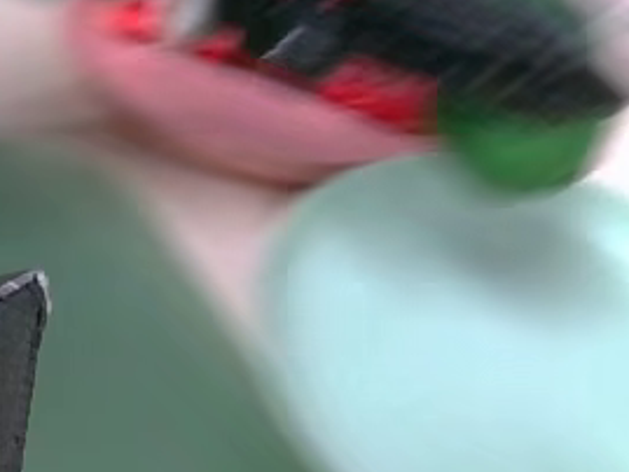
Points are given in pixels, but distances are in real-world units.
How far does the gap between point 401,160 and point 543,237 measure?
0.059 metres

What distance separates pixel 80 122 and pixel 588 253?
190 millimetres

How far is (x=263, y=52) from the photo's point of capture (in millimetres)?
239

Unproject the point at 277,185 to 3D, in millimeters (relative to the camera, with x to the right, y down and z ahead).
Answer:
(-14, -18, 337)

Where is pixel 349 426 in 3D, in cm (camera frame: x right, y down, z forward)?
(0.9, 5.2, 25.5)

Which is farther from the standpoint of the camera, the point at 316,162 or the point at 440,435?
the point at 316,162

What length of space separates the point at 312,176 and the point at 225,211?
3.6 cm

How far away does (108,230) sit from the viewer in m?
0.295

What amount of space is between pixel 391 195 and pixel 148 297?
0.099 m

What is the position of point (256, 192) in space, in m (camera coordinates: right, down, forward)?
(-0.021, -0.016, 0.330)

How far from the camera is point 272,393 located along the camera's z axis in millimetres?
259

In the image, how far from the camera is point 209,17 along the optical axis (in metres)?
0.233

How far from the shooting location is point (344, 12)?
0.226 meters

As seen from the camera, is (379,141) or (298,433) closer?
(298,433)

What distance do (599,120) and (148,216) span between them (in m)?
0.145

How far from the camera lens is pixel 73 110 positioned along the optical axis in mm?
337

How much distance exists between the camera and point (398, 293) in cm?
30.2

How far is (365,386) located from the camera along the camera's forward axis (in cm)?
26.8

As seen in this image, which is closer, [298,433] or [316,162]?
[298,433]

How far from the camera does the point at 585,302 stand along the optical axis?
322 millimetres

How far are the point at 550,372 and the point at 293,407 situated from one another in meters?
0.089
